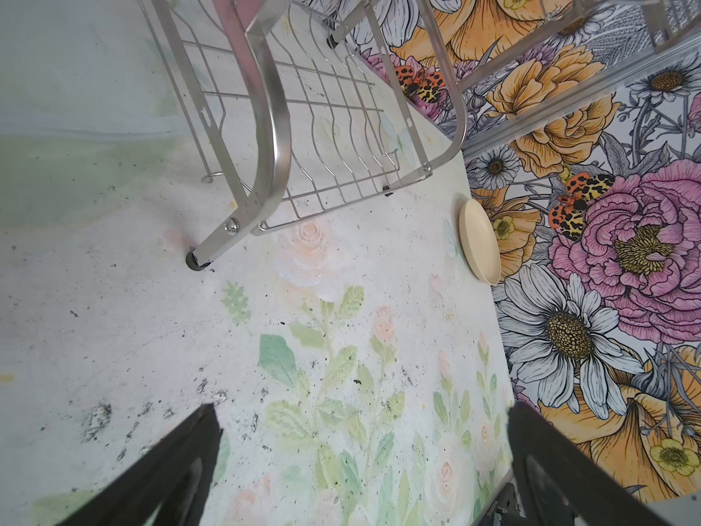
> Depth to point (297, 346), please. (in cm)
approximately 29.1 centimeters
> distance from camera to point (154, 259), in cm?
approximately 22.2 centimeters
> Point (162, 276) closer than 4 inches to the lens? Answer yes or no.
no
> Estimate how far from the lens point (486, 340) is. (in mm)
approximately 630 millimeters
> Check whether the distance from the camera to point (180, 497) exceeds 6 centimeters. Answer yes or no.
yes
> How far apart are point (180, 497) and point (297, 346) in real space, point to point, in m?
approximately 0.209 meters
